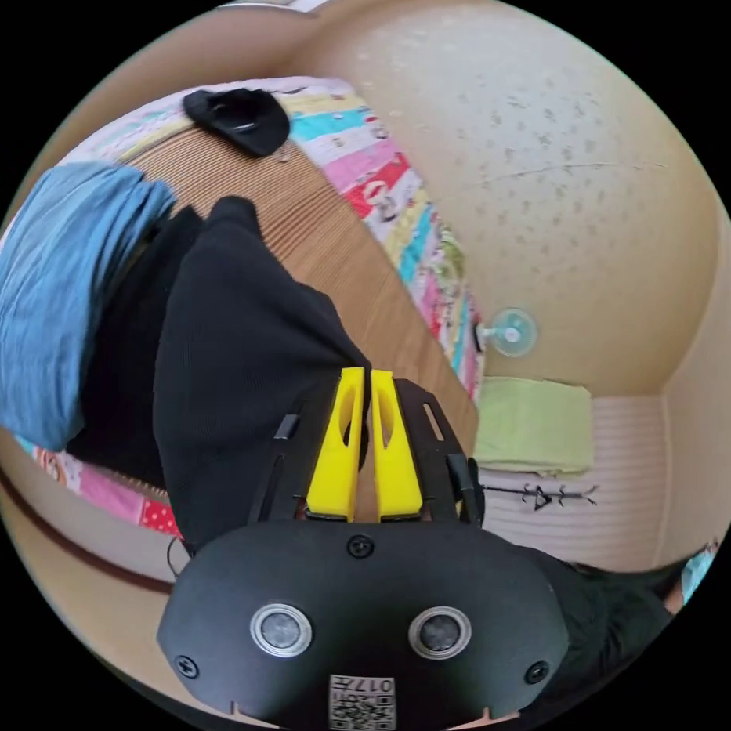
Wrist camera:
Which has the larger depth value, the spot at (518, 506) or the spot at (450, 193)? Reply in plain English. The spot at (518, 506) is further away.
For this image, determine the depth of the spot at (493, 260). Round it. Reply in plain English. 135 centimetres or so.
Quick one: the spot at (306, 272) nearer the lens than the spot at (341, 253)? Yes or no? Yes
Find the distance between the spot at (413, 304) and the camera. Round it. Reply in plain English. Looks like 92 centimetres.
Length of the straight line joining the spot at (413, 304) and the spot at (450, 193)? Round it. Reply in plain English. It comes to 89 centimetres.
From where this photo was taken, how far away is the spot at (548, 394)? Round it. Reply in plain English. Close to 210 centimetres.
